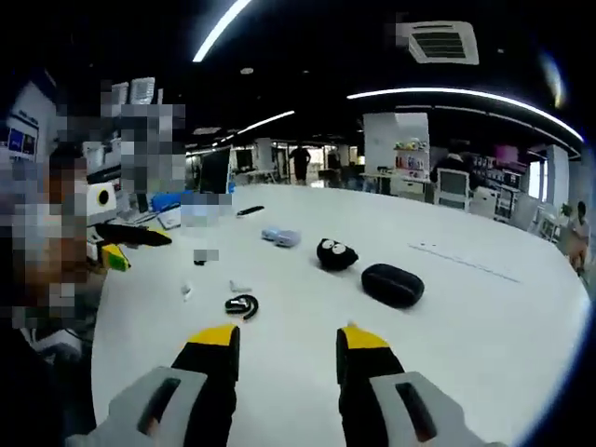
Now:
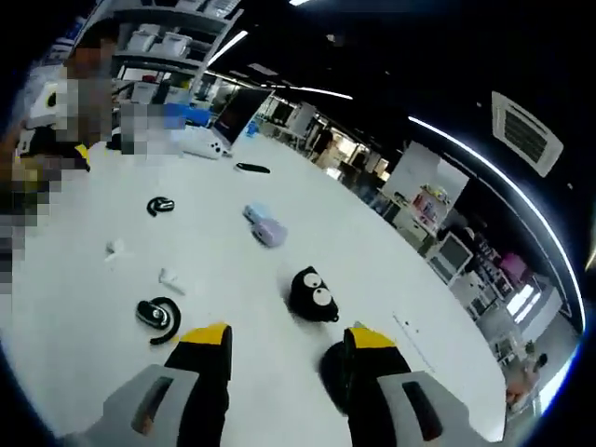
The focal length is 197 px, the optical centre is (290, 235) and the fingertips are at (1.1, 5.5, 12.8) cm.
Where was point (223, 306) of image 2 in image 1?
[279, 285]
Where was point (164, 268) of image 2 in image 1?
[231, 280]
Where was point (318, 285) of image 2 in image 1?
[333, 244]
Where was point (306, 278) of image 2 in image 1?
[324, 245]
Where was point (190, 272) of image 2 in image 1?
[248, 278]
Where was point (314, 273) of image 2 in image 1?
[327, 240]
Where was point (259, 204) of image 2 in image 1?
[270, 226]
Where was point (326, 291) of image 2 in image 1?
[340, 245]
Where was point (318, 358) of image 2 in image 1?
[359, 284]
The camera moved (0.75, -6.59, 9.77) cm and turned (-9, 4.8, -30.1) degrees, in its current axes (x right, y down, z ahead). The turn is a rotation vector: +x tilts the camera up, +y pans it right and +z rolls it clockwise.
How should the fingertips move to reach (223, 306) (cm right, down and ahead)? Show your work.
In image 1: (279, 285)
Lens distortion: too large to triangulate
Depth ≈ 18.2 cm
Right of the camera ≈ -6.8 cm
Down from the camera ≈ 7.2 cm
From the fingertips = (right, down, depth) − fingertips = (-6.8, 7.2, 18.2) − (1.1, 5.5, 12.8) = (-7.9, 1.7, 5.4) cm
Between the fingers? no
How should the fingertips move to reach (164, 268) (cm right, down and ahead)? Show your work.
In image 1: (231, 280)
Lens distortion: too large to triangulate
Depth ≈ 17.0 cm
Right of the camera ≈ -12.9 cm
Down from the camera ≈ 3.4 cm
From the fingertips = (right, down, depth) − fingertips = (-12.9, 3.4, 17.0) − (1.1, 5.5, 12.8) = (-14.0, -2.1, 4.2) cm
Between the fingers? no
